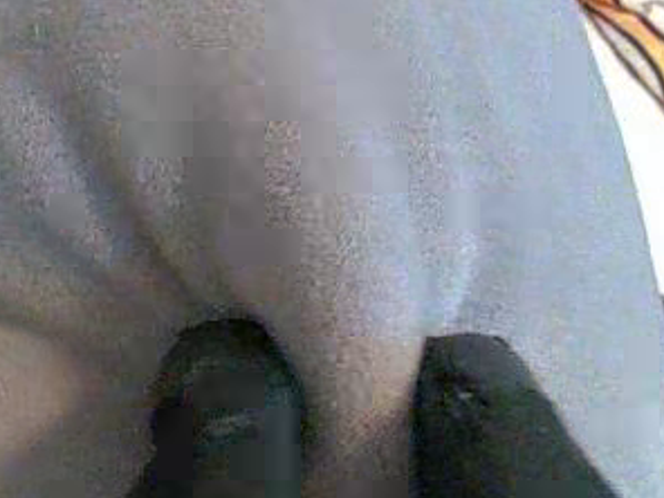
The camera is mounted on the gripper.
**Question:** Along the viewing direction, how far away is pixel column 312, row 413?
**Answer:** I'd estimate 8.3 centimetres.

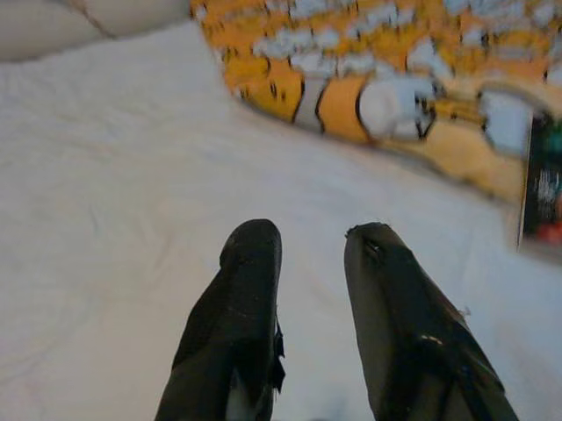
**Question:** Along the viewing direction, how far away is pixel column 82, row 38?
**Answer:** I'd estimate 90.7 centimetres.

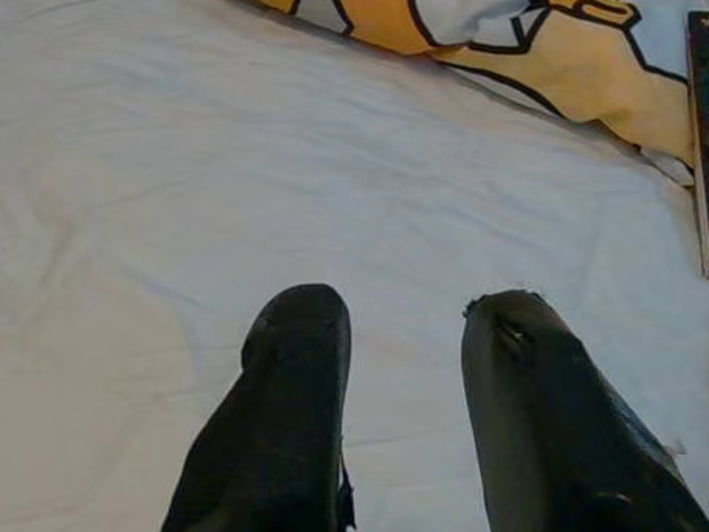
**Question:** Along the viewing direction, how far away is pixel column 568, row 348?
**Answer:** I'd estimate 7.7 centimetres.

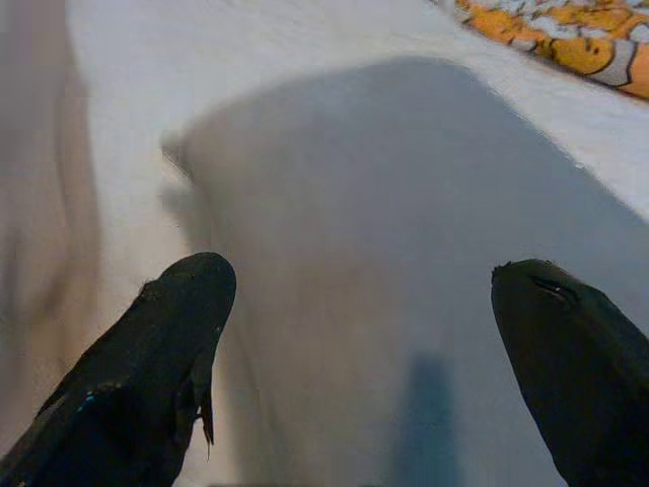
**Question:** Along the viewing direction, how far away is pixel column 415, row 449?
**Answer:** I'd estimate 14.6 centimetres.

